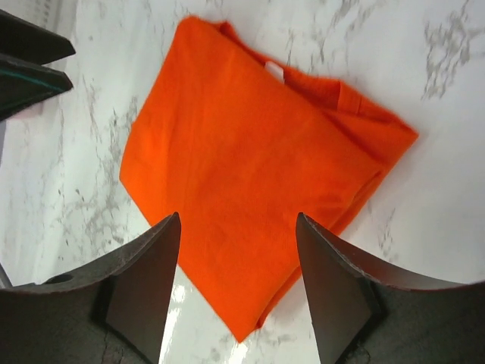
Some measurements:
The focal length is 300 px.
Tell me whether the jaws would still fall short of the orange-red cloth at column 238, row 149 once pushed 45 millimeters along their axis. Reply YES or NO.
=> YES
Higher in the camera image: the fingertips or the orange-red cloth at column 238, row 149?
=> the orange-red cloth at column 238, row 149
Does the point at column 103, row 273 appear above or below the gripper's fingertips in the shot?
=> below
